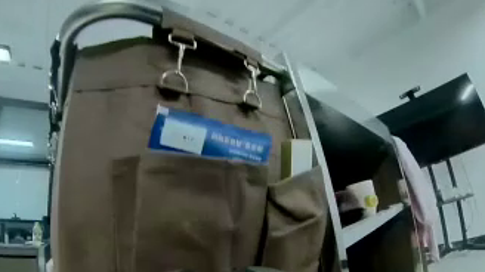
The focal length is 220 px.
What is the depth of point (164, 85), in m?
0.212
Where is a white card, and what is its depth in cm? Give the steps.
Pixel: (184, 136)
Opposite edges: (162, 130), (203, 142)
Size in the image = sqrt((203 - 162)**2 + (142 - 130)**2) = 43 px
Actual size ~ 3.5 cm
Distance from the camera = focal length * actual size / size in the image = 220 * 3.5 / 43 = 17.9 cm
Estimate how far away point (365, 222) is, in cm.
42.8
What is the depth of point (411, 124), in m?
2.143
